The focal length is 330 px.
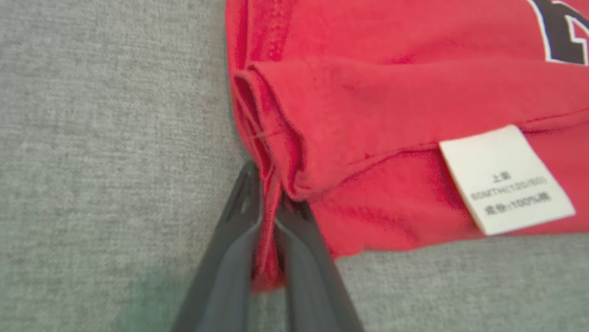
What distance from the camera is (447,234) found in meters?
0.106

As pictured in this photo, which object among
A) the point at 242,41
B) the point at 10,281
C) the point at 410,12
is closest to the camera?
the point at 10,281

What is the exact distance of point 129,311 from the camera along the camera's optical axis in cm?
7.3

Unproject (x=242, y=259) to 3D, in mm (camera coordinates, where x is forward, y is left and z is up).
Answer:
(69, 11, -20)

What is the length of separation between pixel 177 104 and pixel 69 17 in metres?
0.043

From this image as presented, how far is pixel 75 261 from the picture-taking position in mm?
72

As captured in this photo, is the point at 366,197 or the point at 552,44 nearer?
the point at 366,197

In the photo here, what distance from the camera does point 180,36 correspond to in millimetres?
96

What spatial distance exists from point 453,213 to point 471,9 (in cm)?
8.7

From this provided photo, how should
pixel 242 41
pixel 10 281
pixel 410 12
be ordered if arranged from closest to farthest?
pixel 10 281 → pixel 242 41 → pixel 410 12

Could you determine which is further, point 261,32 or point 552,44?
point 552,44

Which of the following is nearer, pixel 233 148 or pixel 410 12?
pixel 233 148

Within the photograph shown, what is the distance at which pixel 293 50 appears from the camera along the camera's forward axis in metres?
0.109

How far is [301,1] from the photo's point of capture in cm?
11.5

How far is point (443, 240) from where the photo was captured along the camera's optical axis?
4.18 inches

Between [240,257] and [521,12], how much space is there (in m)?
0.162

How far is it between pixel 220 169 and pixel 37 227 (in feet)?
0.154

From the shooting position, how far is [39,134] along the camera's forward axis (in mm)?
76

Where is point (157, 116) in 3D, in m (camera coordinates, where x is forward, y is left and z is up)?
(0.087, 0.039, 0.014)

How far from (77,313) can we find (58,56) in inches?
2.71

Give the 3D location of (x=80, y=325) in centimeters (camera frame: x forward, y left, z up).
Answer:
(6.9, 4.9, -3.7)

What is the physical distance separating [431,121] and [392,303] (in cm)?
5.9

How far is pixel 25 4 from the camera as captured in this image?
0.083 m
